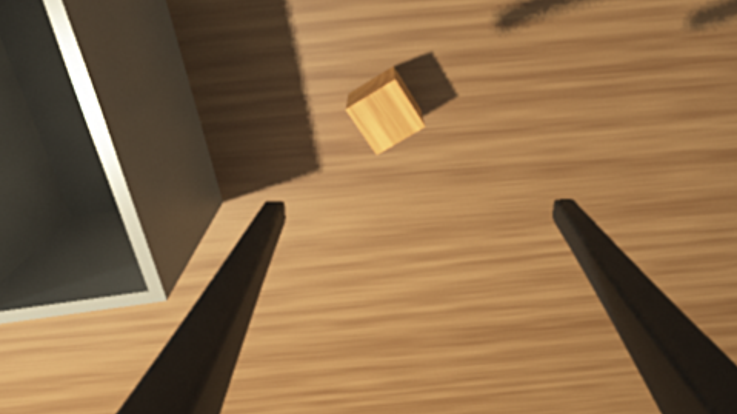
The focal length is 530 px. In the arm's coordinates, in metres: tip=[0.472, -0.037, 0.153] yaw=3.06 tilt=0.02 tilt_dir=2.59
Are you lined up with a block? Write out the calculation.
Block: at (385, 111)
Where the gripper would land: (403, 110)
Gap right in the picture ≈ -0.009 m
Gap up in the picture ≈ -0.001 m
Picture right, in the arm's axes = (cos(yaw), sin(yaw)) = (cos(3.06), sin(3.06)) = (-0.997, 0.082)
Picture up, in the arm's axes = (-sin(yaw), cos(yaw)) = (-0.082, -0.997)
Move = gap right · picture right + gap up · picture up = -0.009 · (-0.997, 0.082) + (-0.001) · (-0.082, -0.997) = (0.009, 0.000) m
New position = tip + move = (0.472, -0.037) + (0.009, 0.000) = (0.481, -0.037) m
Distance to move = √(0.009² + 0.000²) = 0.009 m
Lined up (within 0.02 m)? 0.009 < 0.02, so yes
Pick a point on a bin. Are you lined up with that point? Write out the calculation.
Bin: at (33, 151)
Where the gripper would land: (403, 110)
Gap right in the picture ≈ -0.194 m
Gap up in the picture ≈ -0.025 m
Picture right, in the arm's axes = (cos(yaw), sin(yaw)) = (cos(3.06), sin(3.06)) = (-0.997, 0.082)
Picture up, in the arm's axes = (-sin(yaw), cos(yaw)) = (-0.082, -0.997)
Move = gap right · picture right + gap up · picture up = -0.194 · (-0.997, 0.082) + (-0.025) · (-0.082, -0.997) = (0.195, 0.009) m
New position = tip + move = (0.472, -0.037) + (0.195, 0.009) = (0.667, -0.028) m
Distance to move = √(0.195² + 0.009²) = 0.195 m
Lined up (within 0.02 m)? 0.195 ≥ 0.02, so no
